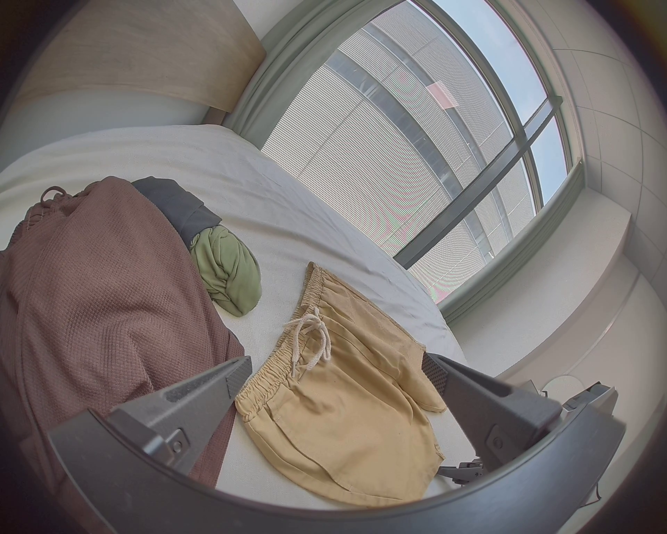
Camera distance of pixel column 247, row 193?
It's 17.2 inches away.
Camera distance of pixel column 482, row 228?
It's 51.1 inches away.
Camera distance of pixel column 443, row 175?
It's 45.2 inches away.
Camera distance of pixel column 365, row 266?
It's 27.3 inches away.
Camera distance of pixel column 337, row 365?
It's 10.1 inches away.
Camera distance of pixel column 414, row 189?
It's 47.5 inches away.
